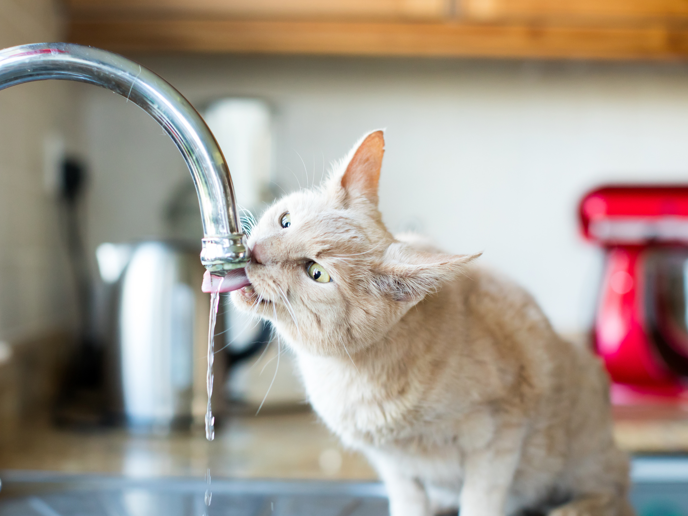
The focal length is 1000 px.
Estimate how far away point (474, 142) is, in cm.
155.9
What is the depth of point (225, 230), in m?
0.642
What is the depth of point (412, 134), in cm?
155.8
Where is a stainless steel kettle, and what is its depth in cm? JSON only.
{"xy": [160, 339], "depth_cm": 115.9}
